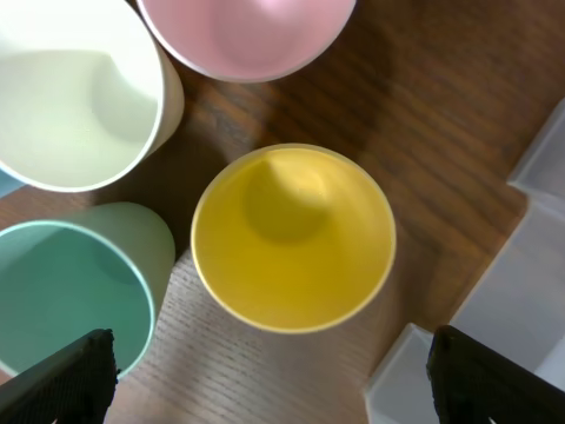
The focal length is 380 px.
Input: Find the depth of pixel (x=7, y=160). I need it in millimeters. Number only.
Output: 137
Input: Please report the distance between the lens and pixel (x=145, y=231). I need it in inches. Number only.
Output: 7.2
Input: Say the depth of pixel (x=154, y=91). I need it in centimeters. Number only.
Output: 21.2
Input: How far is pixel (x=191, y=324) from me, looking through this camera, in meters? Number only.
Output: 0.245
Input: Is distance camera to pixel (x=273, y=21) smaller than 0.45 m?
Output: Yes
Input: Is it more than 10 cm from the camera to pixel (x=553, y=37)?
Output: Yes
